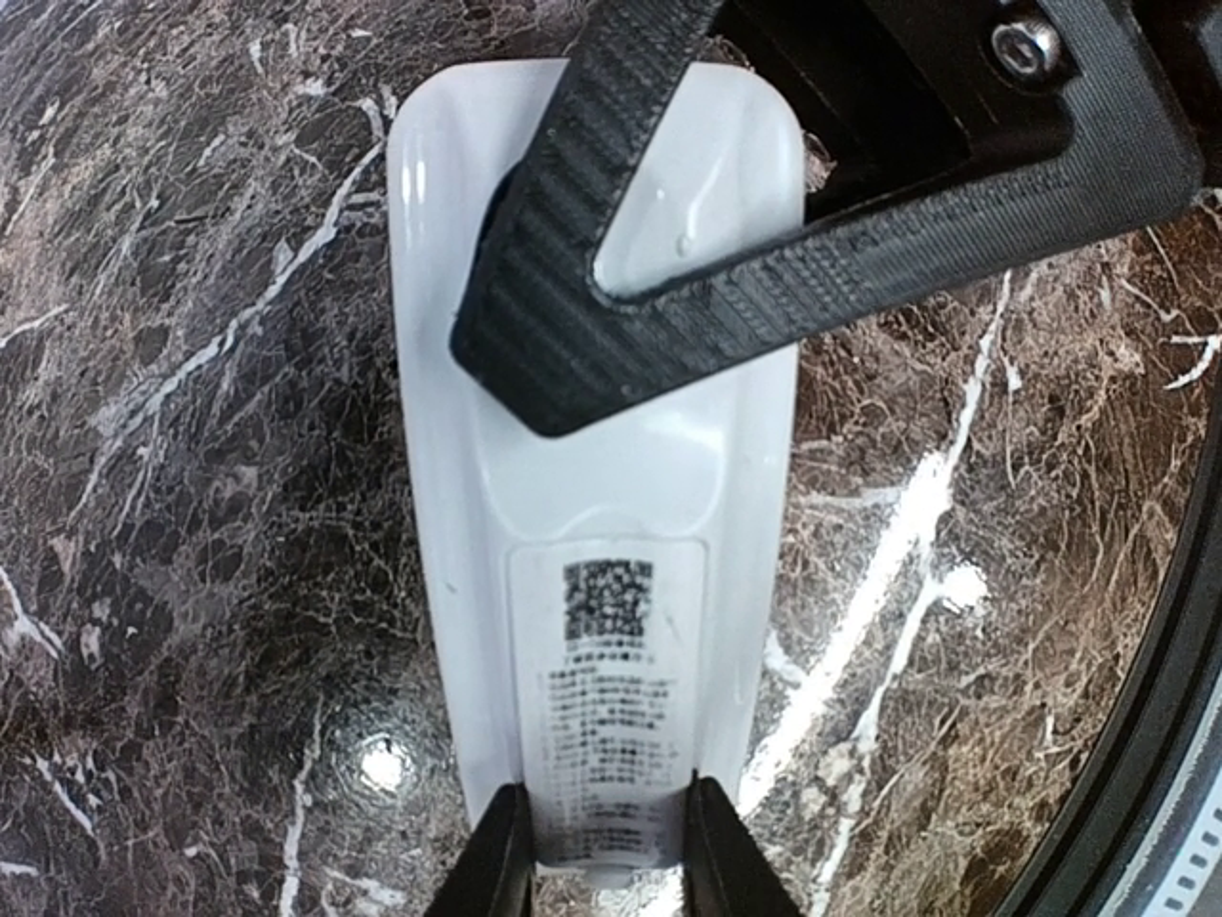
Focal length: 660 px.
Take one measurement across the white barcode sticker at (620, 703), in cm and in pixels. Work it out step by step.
Physical size ≈ 2.4 cm
Endpoints: (518, 703), (695, 703)
Size in the image = 695 − 518 = 177 px
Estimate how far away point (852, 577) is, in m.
0.18
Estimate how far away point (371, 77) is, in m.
0.21
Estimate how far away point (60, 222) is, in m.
0.20
